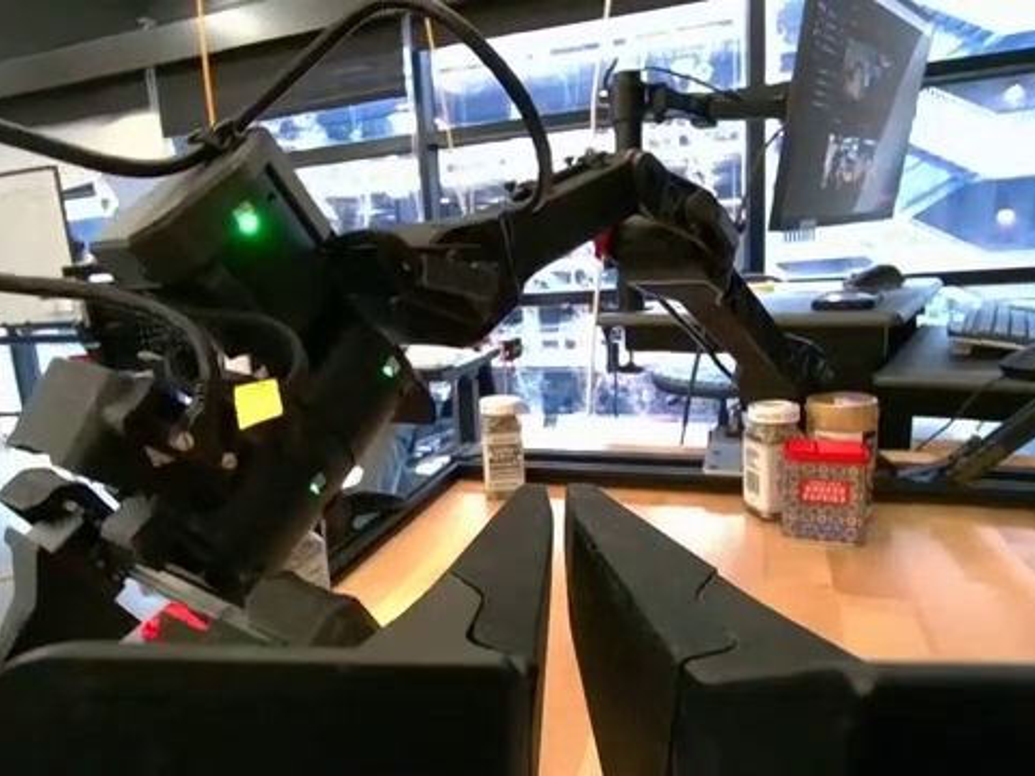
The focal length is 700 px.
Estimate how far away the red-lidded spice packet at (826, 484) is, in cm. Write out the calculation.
Physical size ≈ 8.8 cm
Opposite edges: (826, 440), (826, 539)
Apparent size = 539 − 440 = 99 px
Distance = focal length × physical size ÷ apparent size = 700 × 8.8 ÷ 99 = 62.2 cm
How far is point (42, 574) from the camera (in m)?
0.254
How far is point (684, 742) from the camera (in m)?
0.056
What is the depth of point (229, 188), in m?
0.248
